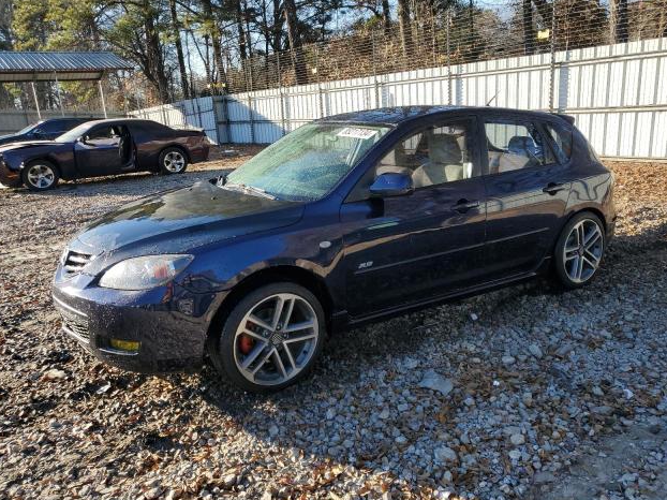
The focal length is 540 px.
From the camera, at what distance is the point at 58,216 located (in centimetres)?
926

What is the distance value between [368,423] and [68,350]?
2.34 meters

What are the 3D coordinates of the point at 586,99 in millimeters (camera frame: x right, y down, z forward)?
(5294, -3158, 11435)

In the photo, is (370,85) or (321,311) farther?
(370,85)

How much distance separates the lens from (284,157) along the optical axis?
4.30 m

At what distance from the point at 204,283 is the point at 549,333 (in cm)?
257

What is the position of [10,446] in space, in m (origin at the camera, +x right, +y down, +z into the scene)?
(-1.73, 1.05, 2.89)

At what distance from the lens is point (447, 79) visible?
1411 cm

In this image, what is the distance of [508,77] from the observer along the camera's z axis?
12673 mm

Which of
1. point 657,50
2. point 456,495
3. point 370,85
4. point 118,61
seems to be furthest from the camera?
point 118,61

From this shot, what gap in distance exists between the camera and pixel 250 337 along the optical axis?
3231 mm

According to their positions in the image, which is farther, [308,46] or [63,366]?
[308,46]

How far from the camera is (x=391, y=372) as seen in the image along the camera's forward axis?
3528mm

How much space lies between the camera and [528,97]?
12.4 meters

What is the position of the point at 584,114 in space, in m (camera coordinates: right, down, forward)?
(5.32, -2.87, 11.54)

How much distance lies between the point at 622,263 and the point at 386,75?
12087mm

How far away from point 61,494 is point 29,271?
13.7 feet

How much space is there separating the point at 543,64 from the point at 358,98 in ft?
21.8

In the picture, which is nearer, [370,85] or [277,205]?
[277,205]

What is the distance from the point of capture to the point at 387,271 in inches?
143

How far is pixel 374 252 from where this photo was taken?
3.55 metres

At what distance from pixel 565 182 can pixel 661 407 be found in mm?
2058

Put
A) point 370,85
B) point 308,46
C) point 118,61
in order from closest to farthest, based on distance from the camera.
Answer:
point 370,85 < point 308,46 < point 118,61
